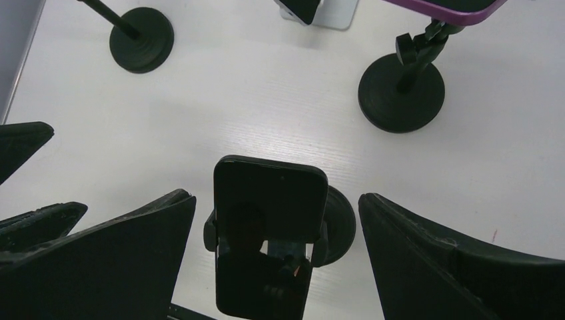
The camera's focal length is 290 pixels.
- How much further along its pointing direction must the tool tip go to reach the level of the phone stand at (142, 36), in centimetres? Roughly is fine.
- 37 centimetres
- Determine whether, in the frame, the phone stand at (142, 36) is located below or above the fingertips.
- above
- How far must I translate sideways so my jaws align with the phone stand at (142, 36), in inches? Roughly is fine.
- left 9 inches
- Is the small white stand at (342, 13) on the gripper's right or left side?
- right
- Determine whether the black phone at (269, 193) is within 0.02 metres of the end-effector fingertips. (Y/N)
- N
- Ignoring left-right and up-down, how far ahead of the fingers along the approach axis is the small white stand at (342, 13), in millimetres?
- 353 millimetres
